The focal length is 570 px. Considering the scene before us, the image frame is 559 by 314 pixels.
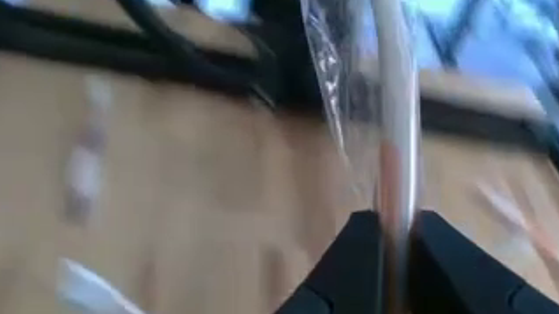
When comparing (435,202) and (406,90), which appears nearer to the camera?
(406,90)

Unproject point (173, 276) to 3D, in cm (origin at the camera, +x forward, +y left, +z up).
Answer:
(48.3, 8.5, -9.8)

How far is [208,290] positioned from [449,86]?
500 mm

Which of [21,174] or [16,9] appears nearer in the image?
[21,174]

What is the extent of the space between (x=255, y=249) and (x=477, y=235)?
0.815 ft

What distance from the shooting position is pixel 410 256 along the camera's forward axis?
90mm

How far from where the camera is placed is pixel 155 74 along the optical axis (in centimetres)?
67.1

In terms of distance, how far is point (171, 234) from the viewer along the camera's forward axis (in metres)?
0.51

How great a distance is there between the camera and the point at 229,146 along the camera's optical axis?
24.36 inches

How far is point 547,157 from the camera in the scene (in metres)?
0.76

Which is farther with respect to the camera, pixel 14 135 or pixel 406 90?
pixel 14 135

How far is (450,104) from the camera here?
77.8 centimetres

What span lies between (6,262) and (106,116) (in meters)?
0.19

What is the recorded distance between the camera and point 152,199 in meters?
0.54

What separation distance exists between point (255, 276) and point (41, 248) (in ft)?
0.56

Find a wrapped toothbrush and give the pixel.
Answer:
(362,83)

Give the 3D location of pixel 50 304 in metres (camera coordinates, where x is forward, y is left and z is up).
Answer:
(0.441, 0.166, -0.108)

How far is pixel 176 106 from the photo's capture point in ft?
2.12
